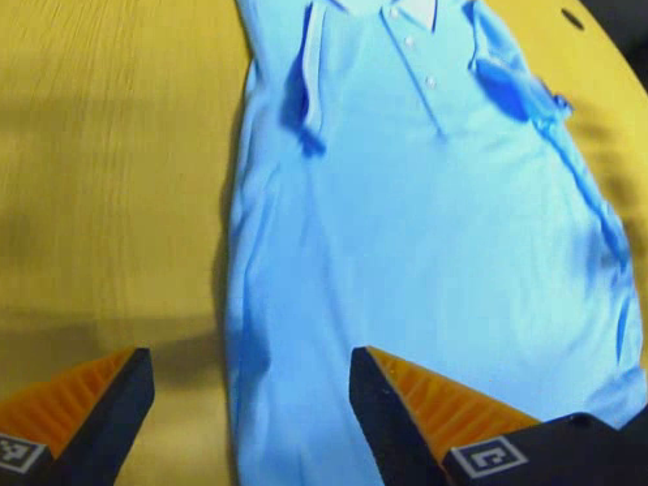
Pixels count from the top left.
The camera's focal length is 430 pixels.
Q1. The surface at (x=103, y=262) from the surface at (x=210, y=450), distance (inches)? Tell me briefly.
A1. Somewhere around 5 in.

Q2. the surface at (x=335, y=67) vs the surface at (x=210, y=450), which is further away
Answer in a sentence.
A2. The surface at (x=335, y=67), it's more distant.

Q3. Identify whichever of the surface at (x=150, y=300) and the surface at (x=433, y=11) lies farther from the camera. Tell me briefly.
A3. The surface at (x=433, y=11), by depth.

